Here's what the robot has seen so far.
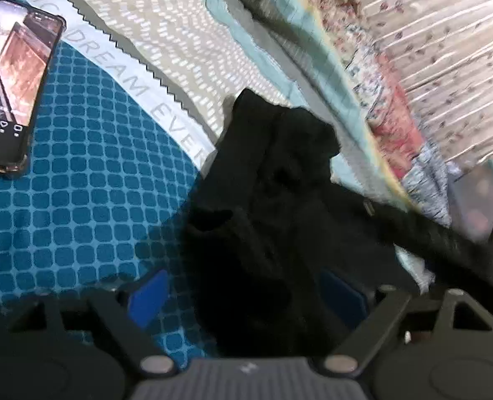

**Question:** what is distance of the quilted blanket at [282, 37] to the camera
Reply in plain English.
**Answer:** From the lens, the quilted blanket at [282, 37] is about 0.650 meters away.

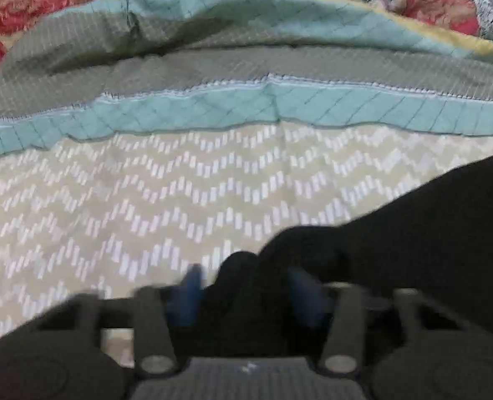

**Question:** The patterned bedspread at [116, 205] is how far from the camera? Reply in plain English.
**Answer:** The z-distance from the camera to the patterned bedspread at [116, 205] is 0.234 meters.

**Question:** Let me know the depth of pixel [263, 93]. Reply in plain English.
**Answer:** Looking through the camera, pixel [263, 93] is about 0.336 meters away.

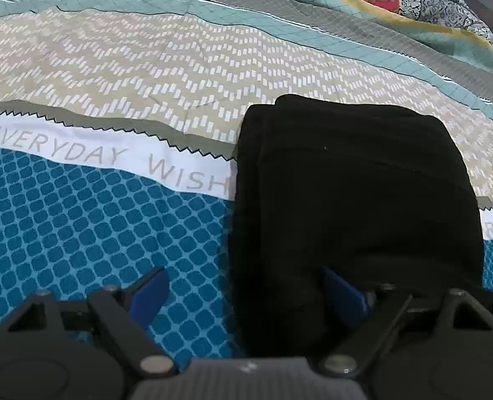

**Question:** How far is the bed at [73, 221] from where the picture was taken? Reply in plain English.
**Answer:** The bed at [73, 221] sits 0.181 meters from the camera.

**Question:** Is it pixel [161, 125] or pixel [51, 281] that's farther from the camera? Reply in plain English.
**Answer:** In terms of distance to the camera, between pixel [161, 125] and pixel [51, 281] the larger belongs to pixel [161, 125].

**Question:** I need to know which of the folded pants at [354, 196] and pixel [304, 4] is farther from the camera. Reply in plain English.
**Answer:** Checking the folded pants at [354, 196] against pixel [304, 4], the farther from the camera turns out to be pixel [304, 4].

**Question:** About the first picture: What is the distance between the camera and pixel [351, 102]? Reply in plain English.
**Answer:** Pixel [351, 102] appears at a camera distance of 0.701 meters.

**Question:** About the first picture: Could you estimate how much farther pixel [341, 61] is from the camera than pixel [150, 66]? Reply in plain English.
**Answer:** Pixel [341, 61] sits deeper in the scene than pixel [150, 66], by 0.427 meters.

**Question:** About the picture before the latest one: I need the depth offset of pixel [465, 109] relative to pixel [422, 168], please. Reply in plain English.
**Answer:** From the viewpoint, pixel [465, 109] is farther than pixel [422, 168] by approximately 0.071 meters.

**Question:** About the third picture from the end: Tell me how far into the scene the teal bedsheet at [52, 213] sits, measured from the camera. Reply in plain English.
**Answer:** The teal bedsheet at [52, 213] has a depth from the camera of 0.148 meters.

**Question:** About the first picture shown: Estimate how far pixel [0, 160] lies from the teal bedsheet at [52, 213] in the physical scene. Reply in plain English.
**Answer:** The distance of the teal bedsheet at [52, 213] from pixel [0, 160] is about 0.044 meters.

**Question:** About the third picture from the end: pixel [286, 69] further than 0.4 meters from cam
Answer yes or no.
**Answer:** yes

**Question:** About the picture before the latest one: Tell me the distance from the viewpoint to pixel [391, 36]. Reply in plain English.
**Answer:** The distance between the camera and pixel [391, 36] comes out to 0.394 meters.

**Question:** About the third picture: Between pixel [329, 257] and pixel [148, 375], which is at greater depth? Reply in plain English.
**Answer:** Of pixel [329, 257] and pixel [148, 375], the more remote from the camera is pixel [329, 257].

